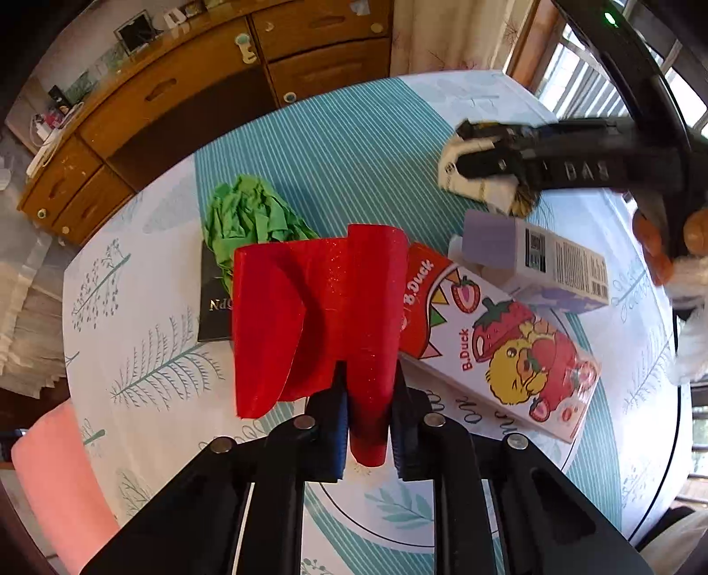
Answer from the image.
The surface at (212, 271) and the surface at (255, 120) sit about 171 mm from each other.
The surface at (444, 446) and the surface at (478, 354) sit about 68 mm from each other.
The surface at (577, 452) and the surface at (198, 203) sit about 384 mm from each other.
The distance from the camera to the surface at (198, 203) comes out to 198 mm.
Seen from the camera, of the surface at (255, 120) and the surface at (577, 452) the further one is the surface at (255, 120).
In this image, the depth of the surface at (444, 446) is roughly 67 mm.
